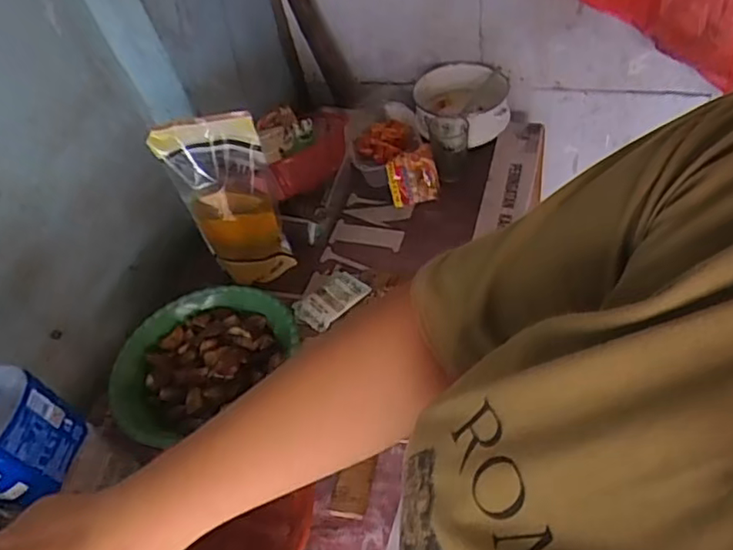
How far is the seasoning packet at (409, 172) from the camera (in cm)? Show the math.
Edges: (404, 152), (419, 204)
Real size ≈ 8.7 cm
Size in the image = √((419 − 404)² + (204 − 152)²) = 54 px
Focal length ≈ 600 px
Depth = focal length × real size ÷ size in the image = 600 × 8.7 ÷ 54 = 96.7 cm
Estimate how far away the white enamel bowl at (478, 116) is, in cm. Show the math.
Edges: (412, 92), (509, 92)
Real size ≈ 17.2 cm
Size in the image = 509 − 412 = 97 px
Depth = focal length × real size ÷ size in the image = 600 × 17.2 ÷ 97 = 106.4 cm
